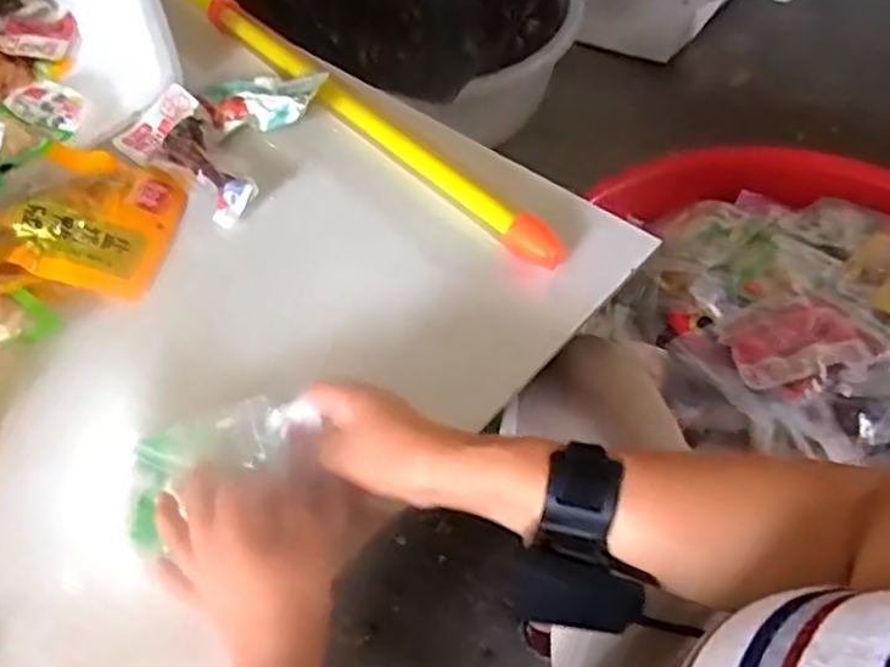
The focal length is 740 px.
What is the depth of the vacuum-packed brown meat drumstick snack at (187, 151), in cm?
64.0
